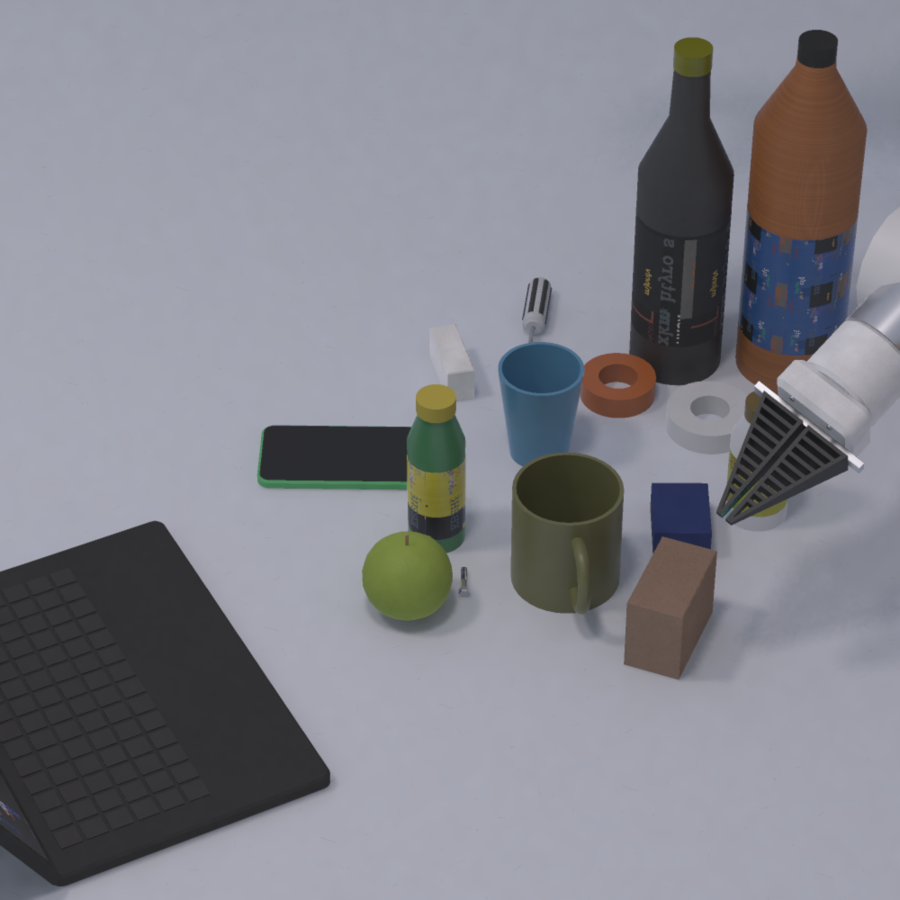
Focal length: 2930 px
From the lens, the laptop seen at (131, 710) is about 210 cm away.
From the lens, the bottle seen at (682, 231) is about 230 cm away.
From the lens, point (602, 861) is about 201 cm away.
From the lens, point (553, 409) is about 227 cm away.
